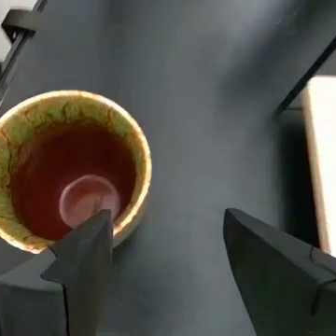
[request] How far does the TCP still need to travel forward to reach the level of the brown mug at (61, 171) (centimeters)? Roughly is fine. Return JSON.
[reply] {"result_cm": 14}
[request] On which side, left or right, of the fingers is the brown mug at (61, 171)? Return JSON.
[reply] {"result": "left"}
